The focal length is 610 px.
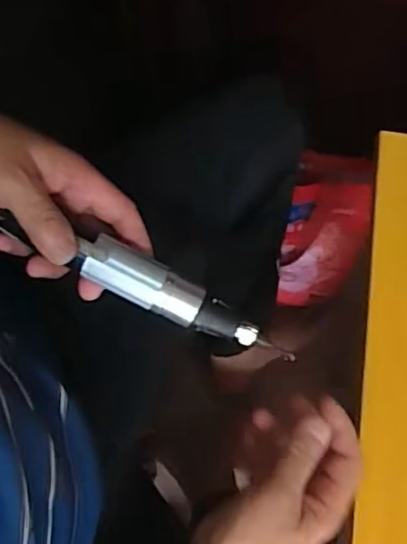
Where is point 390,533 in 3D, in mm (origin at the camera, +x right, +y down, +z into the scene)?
(145, 203, 473)

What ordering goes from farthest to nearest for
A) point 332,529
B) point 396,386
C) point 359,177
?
point 359,177, point 396,386, point 332,529

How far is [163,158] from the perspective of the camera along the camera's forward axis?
58.4 centimetres

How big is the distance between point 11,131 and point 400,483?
0.389 meters

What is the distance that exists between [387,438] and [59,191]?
0.317 meters

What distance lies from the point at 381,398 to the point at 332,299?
18.02 inches

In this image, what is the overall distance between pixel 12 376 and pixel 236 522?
0.175 metres

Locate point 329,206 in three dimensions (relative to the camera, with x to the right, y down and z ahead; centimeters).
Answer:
(17.0, -8.8, 84.6)

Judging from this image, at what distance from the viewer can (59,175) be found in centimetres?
40.3

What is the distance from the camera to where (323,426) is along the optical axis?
15.99 inches

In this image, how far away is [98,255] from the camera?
40.0cm

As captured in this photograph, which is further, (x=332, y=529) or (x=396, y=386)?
(x=396, y=386)

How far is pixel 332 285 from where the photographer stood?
93.5 cm

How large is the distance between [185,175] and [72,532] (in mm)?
319

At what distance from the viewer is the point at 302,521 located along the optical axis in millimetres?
379

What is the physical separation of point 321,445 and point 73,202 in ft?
0.759

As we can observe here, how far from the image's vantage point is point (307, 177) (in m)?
0.834

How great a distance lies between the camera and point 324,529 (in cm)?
39.3

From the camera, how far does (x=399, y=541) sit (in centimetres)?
47.0

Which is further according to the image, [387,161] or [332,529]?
[387,161]

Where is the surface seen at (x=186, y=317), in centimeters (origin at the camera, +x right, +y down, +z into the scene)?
(-1.2, 3.1, 41.8)

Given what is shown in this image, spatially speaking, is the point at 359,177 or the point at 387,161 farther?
the point at 359,177

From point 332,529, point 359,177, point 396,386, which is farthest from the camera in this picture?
point 359,177
